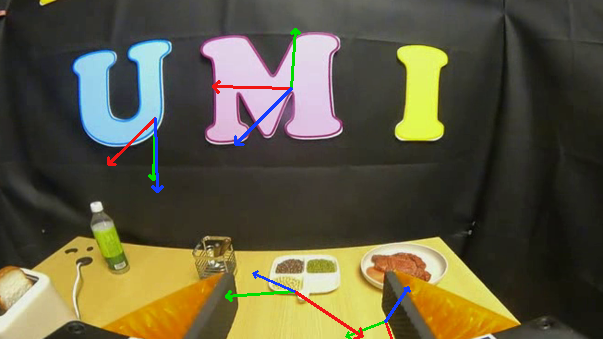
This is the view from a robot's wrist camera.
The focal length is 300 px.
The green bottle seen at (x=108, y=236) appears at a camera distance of 62 cm.
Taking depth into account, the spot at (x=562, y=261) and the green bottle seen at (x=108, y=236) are 126 cm apart.
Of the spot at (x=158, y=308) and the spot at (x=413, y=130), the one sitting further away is the spot at (x=413, y=130).
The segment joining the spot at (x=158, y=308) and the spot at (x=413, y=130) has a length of 83 cm.
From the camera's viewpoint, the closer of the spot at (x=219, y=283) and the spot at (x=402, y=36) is the spot at (x=219, y=283).
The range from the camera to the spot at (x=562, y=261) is 62 cm.
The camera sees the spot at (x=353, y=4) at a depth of 71 cm.
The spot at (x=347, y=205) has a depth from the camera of 86 cm.
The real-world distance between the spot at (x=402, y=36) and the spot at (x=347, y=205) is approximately 58 cm.
